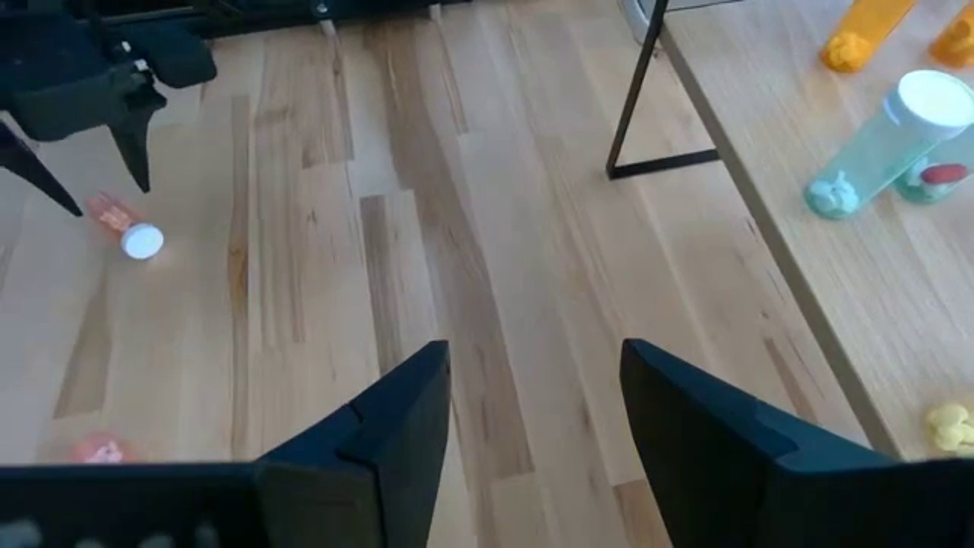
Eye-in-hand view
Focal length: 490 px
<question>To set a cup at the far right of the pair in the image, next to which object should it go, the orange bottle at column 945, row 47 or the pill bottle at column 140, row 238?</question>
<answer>The orange bottle</answer>
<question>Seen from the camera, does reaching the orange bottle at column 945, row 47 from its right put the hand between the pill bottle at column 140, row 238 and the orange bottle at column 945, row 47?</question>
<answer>No</answer>
